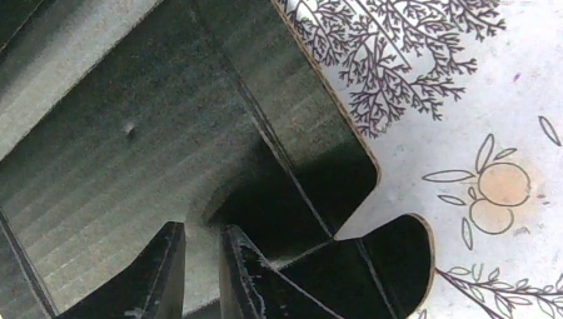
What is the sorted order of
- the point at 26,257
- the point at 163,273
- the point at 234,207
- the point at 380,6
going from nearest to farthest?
the point at 163,273 < the point at 380,6 < the point at 234,207 < the point at 26,257

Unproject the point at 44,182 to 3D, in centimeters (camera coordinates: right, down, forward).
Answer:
(-8.0, 0.8, 17.4)

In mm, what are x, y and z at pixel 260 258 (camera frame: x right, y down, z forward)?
(-5, 21, 115)

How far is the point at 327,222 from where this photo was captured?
0.453 ft

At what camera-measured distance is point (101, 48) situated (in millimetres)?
151

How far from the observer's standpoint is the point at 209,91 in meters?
0.142

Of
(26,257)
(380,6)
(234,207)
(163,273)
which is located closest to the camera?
(163,273)

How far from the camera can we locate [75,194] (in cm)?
16.9

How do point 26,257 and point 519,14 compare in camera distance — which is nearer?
point 519,14

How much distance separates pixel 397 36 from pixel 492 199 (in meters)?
0.041

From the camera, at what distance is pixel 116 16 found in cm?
14.5

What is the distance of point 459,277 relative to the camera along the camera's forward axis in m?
0.130

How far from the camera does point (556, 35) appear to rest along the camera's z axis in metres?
0.114

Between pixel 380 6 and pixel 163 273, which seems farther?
pixel 380 6

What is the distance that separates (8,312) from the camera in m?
0.198

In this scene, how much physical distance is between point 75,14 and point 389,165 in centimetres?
9.5

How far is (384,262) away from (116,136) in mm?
83

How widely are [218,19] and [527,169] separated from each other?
0.079m

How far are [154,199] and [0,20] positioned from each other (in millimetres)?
68

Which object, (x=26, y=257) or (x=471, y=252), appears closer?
(x=471, y=252)

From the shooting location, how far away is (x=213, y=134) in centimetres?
14.4

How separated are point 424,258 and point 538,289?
0.024m

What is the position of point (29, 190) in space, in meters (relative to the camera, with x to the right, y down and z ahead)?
(-0.088, 0.011, 0.178)
